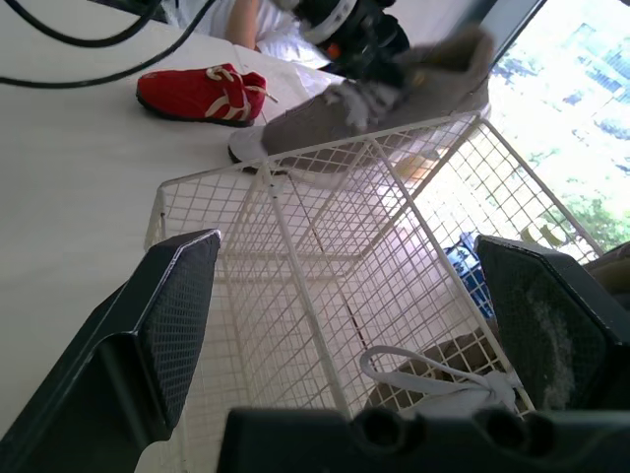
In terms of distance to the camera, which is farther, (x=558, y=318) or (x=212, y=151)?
(x=212, y=151)

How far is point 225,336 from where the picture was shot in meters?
0.33

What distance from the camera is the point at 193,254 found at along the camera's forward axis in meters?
0.08

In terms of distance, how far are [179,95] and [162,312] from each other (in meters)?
0.46

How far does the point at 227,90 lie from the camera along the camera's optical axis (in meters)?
0.48

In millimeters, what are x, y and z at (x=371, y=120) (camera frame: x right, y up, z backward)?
(53, 117, -385)

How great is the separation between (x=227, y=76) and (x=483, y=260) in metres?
0.45

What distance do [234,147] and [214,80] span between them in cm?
8.3

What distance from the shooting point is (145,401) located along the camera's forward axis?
0.06 m

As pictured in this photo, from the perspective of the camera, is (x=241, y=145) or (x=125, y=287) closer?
(x=125, y=287)

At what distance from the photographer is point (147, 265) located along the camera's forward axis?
71mm

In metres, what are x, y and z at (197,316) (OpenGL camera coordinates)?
(-0.026, -0.017, -0.083)

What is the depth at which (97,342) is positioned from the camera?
0.185 feet

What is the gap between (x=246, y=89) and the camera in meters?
0.50

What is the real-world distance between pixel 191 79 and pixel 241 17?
0.51 metres

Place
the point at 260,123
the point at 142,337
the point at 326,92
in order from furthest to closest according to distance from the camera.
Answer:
the point at 260,123 > the point at 326,92 > the point at 142,337

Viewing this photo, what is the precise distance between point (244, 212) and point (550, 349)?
10.22 inches

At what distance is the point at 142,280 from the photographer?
68mm

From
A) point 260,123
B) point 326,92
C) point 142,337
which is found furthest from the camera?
point 260,123

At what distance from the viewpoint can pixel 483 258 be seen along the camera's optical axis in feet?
0.32

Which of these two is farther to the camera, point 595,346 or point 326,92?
point 326,92

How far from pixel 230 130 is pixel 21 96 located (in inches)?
9.21

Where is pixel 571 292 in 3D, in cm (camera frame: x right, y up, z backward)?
(4.3, -0.9, -6.5)
